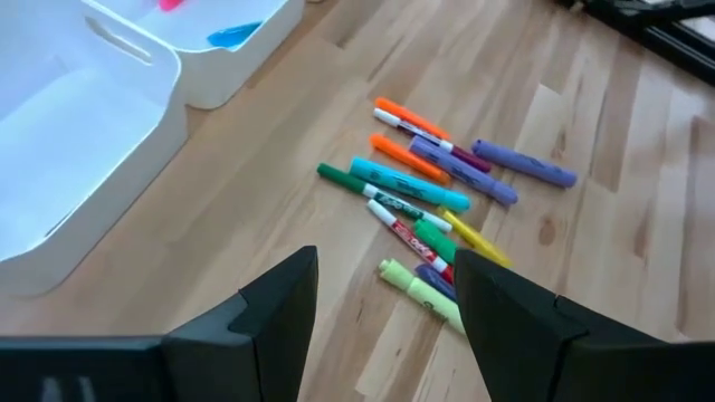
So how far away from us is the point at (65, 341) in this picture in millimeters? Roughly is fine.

34

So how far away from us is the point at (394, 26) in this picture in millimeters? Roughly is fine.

445

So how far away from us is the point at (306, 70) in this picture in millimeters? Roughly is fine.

387

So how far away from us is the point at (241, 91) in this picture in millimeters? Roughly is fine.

358

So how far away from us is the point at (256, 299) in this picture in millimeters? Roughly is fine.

70

